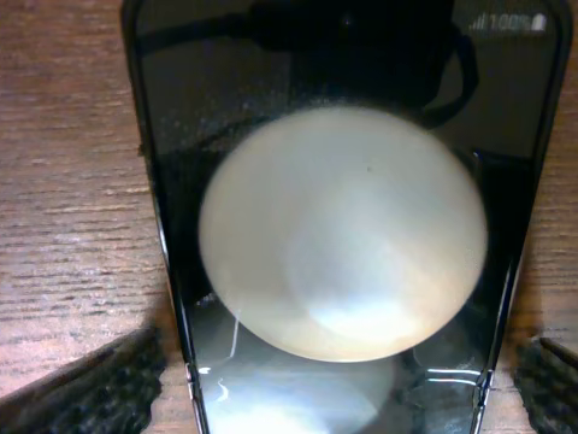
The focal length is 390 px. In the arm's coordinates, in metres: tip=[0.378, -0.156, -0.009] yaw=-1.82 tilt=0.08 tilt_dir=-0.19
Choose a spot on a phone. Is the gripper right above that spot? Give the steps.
Phone: pixel (450, 62)
Where the gripper would land: (345, 356)
Gap right in the image ≈ 0.018 m
Gap up in the image ≈ 0.068 m
Image right, in the arm's axes = (cos(yaw), sin(yaw)) = (cos(-1.82), sin(-1.82)) = (-0.247, -0.969)
Image up, in the arm's axes = (-sin(yaw), cos(yaw)) = (0.969, -0.247)
Move = gap right × image right + gap up × image up = 0.018 × (-0.247, -0.969) + 0.068 × (0.969, -0.247) = (0.061, -0.034) m
Target = tip + move = (0.378, -0.156) + (0.061, -0.034) = (0.439, -0.190) m
Length of the move = √(0.061² + (-0.034)²) = 0.070 m
Lined up (within 0.02 m)? 0.070 ≥ 0.02, so no
